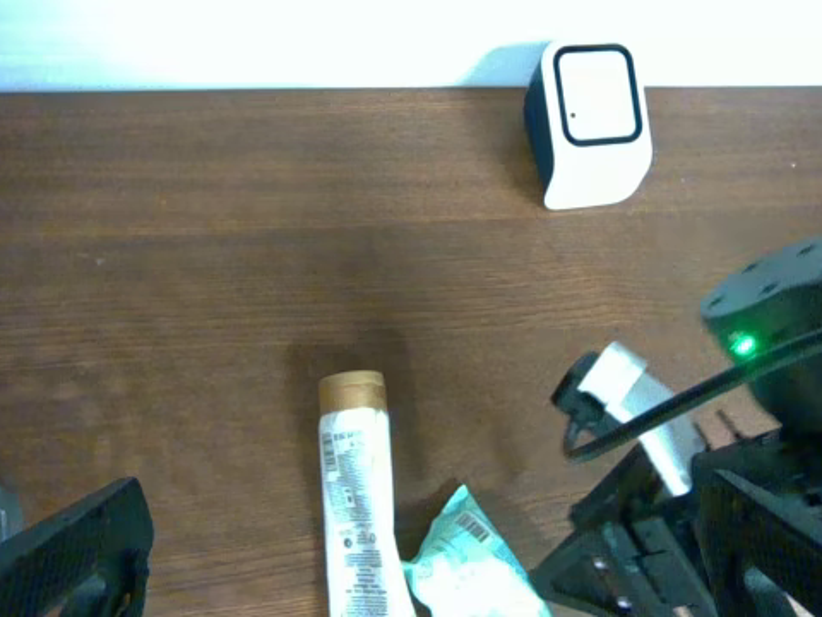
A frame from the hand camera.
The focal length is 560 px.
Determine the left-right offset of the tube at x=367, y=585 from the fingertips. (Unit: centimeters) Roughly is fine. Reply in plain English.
To line the gripper up with the tube, it needs to move 4 cm left.

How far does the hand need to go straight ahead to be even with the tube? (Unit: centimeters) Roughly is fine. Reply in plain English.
Along the gripper's pointing direction, the tube lies ahead of the fingertips by 16 cm.

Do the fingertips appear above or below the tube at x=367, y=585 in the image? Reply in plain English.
In the image, the fingertips are above the tube at x=367, y=585.

